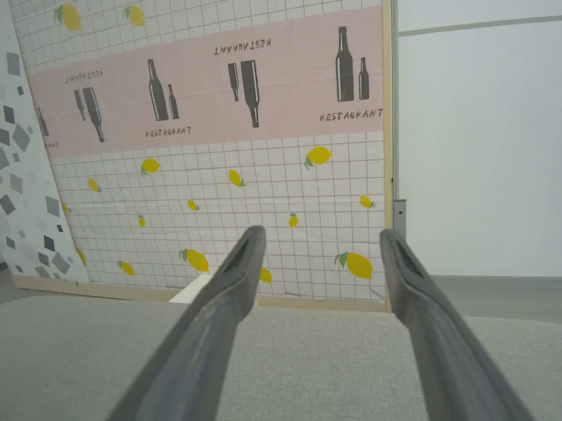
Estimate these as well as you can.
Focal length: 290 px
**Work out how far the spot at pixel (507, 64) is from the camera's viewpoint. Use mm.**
700 millimetres or so.

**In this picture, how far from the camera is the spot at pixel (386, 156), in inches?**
I'd estimate 27.7 inches.

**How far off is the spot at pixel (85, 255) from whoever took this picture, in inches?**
Estimated at 46.0 inches.

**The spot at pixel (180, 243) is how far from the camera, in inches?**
The depth is 39.5 inches.

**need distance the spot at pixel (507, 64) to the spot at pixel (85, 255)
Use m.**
Estimated: 1.534 metres.

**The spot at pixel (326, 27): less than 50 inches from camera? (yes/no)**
yes

